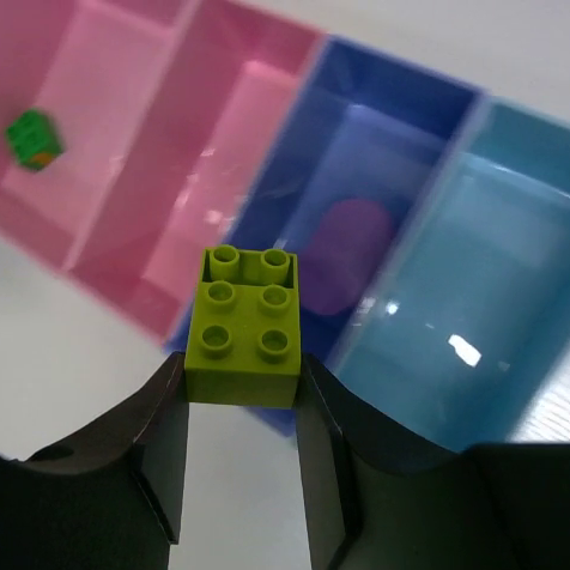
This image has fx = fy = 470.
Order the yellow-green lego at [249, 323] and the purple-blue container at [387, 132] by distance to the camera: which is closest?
yellow-green lego
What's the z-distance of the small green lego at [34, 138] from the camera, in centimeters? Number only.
33.2
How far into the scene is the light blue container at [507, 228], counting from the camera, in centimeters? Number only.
24.2
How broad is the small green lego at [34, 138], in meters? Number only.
0.038
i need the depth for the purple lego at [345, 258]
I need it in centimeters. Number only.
23.8
